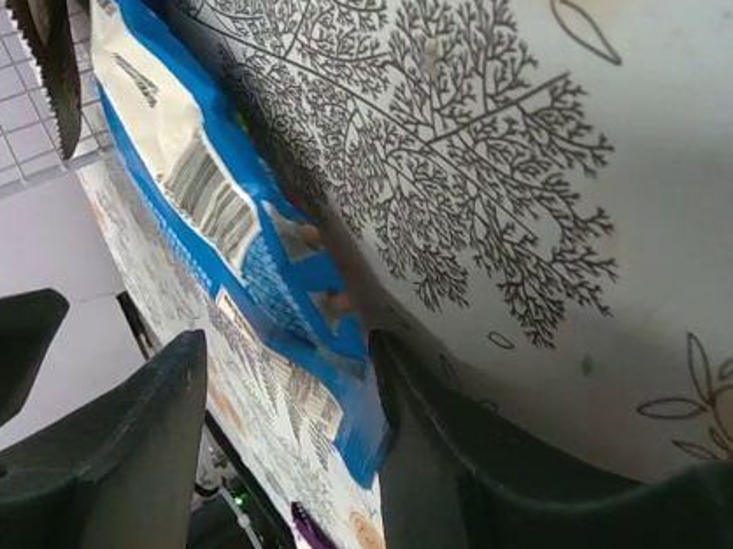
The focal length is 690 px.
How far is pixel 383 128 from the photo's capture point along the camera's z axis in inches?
4.38

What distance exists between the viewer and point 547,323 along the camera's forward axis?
99 millimetres

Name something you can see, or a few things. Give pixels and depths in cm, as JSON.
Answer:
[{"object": "table", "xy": [521, 92], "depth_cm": 8.2}, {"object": "blue pack", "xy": [197, 206], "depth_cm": 15.1}]

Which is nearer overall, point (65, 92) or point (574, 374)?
point (574, 374)

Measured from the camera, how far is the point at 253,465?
0.419 meters

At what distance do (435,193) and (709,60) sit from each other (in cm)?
5.0

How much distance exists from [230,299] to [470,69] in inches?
3.59

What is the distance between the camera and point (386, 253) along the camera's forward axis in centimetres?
13.2

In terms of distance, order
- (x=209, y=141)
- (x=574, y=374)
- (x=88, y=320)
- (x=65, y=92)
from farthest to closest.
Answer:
1. (x=88, y=320)
2. (x=65, y=92)
3. (x=209, y=141)
4. (x=574, y=374)

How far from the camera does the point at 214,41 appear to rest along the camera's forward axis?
0.156 m

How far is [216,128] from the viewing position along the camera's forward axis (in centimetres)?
14.1

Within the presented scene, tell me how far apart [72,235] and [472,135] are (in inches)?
24.02

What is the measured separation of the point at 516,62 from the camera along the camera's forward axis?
0.264ft

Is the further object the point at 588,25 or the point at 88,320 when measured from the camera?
the point at 88,320

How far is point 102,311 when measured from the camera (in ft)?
2.225

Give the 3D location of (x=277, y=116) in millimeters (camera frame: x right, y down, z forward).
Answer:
(-19, -34, 145)

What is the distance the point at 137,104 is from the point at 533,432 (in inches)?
4.30

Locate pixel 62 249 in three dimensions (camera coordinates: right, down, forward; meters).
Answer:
(-0.289, -0.023, 0.627)
